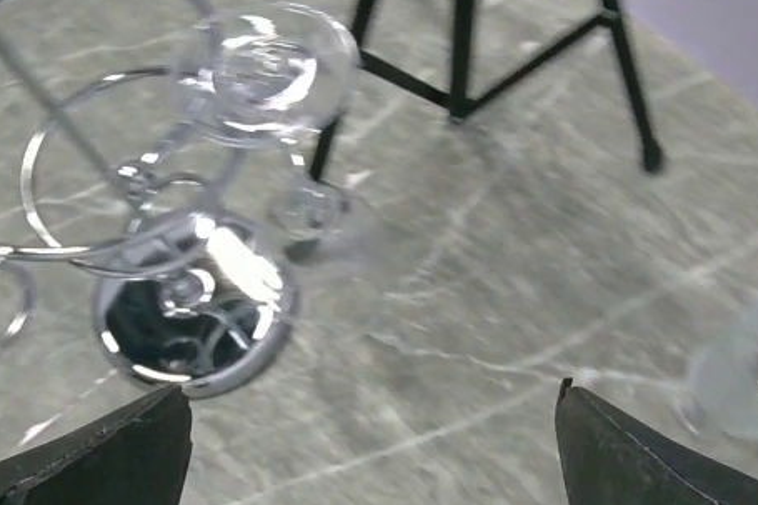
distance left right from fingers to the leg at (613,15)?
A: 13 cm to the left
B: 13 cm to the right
B
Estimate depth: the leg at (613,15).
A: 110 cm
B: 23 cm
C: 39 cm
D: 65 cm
C
